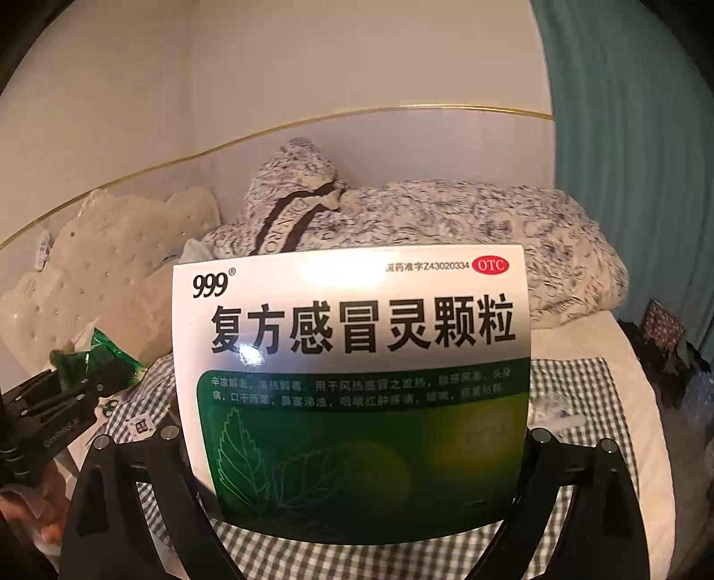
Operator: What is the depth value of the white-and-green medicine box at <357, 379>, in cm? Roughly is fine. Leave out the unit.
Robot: 7
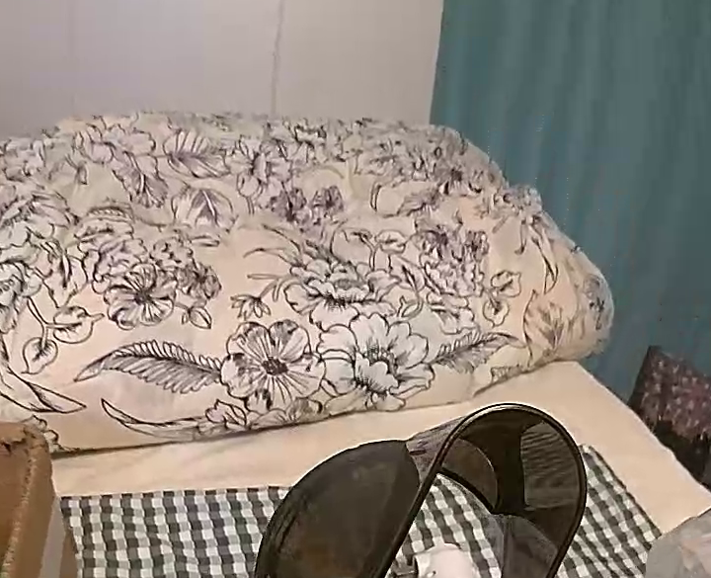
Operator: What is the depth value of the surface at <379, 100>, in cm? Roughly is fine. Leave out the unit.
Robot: 127
